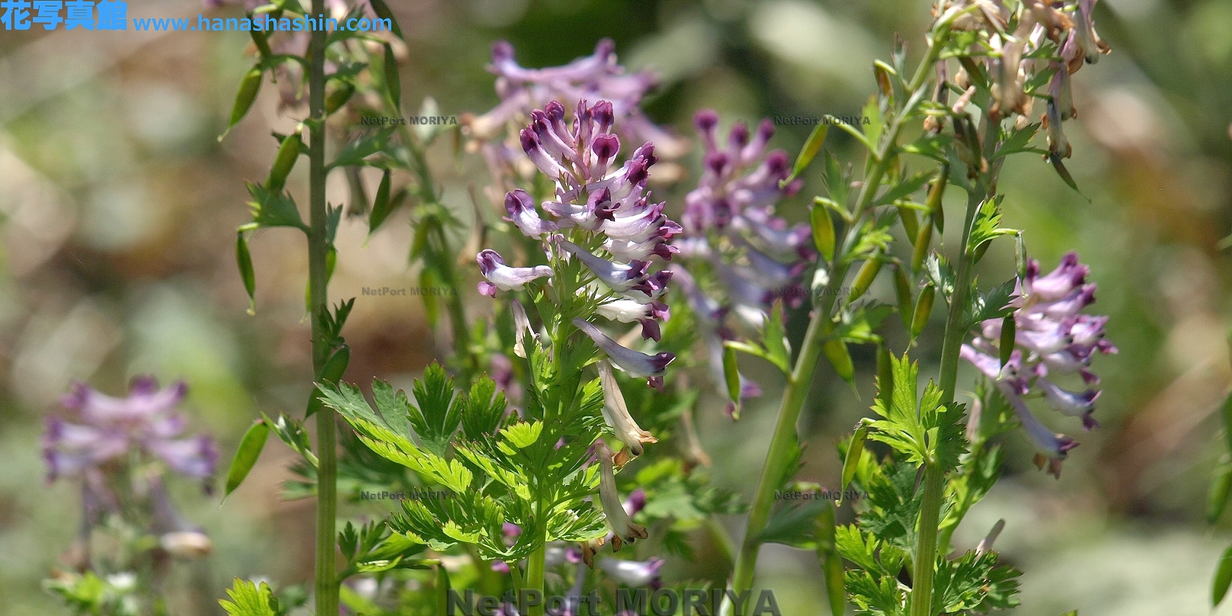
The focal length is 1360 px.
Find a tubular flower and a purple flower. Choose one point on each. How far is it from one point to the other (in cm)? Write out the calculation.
Tubular flower: at (738, 240), depth ~ 27.3 cm
Purple flower: at (570, 90), depth ~ 27.7 cm
Gap in the image plane ~ 4.6 cm
Depth gap = 27.7 - 27.3 = 0.4 cm
Straight-line distance = sqrt(gap in the image plane**2 + depth gap**2) = sqrt(4.6**2 + 0.4**2) = 4.6 cm
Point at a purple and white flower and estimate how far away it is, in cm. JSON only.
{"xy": [1046, 349], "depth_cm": 21.5}
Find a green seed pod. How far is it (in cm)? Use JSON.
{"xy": [246, 270], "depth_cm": 22.4}
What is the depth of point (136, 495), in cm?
32.5
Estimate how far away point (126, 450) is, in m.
0.325
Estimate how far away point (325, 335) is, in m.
0.215
